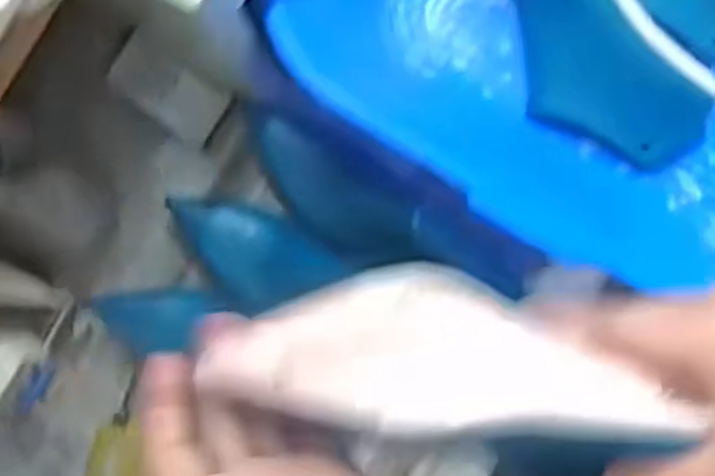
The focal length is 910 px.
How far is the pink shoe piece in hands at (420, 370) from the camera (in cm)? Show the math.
Edges: (199, 392), (698, 409)
Actual size ≈ 20.8 cm
Apparent size = √((698 - 199)² + (409 - 392)²) = 499 px
Depth = focal length · actual size / apparent size = 910 · 20.8 / 499 = 37.9 cm
